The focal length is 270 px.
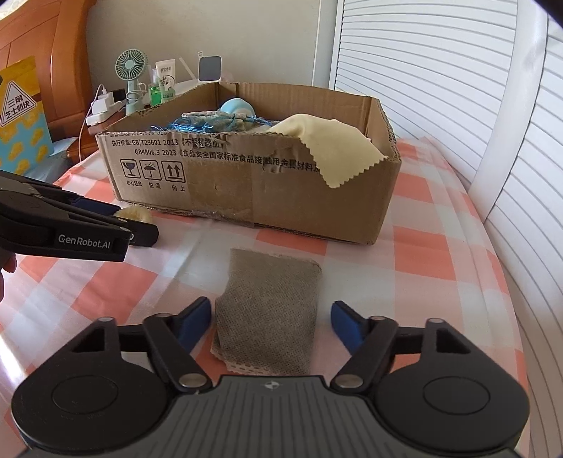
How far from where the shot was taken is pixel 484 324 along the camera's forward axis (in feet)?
0.475

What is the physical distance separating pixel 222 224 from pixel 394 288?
0.467 feet

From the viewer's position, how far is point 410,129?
488 millimetres

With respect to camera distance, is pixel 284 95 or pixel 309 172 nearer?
pixel 309 172

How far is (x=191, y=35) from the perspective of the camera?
0.695 metres

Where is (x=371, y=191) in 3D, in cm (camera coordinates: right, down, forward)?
(5.8, -2.5, 16.6)

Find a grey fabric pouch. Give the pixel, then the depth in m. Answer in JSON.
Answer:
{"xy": [268, 314], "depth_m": 0.145}

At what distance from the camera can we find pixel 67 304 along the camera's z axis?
14.4cm

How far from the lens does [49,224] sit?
84 mm

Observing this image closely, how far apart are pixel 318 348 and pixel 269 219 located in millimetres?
102

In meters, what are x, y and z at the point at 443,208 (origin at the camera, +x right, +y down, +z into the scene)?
(0.178, -0.024, 0.253)

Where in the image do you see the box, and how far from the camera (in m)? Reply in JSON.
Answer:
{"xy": [252, 190], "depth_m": 0.188}

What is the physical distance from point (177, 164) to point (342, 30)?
2.778 ft

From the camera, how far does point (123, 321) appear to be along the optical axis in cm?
14.1

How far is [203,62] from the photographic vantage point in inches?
23.71

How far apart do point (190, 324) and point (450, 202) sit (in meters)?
0.294

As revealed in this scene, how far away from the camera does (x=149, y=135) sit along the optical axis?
0.571ft

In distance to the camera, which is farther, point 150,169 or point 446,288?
point 150,169

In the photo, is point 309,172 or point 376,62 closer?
point 309,172

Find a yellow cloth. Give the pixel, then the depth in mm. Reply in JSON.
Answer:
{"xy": [326, 144], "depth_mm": 144}
